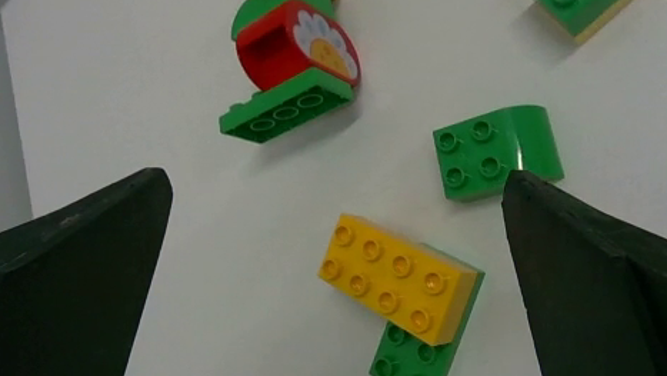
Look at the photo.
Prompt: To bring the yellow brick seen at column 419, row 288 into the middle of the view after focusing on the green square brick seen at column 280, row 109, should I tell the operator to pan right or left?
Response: right

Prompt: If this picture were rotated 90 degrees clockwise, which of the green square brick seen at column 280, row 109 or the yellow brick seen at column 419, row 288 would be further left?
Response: the yellow brick

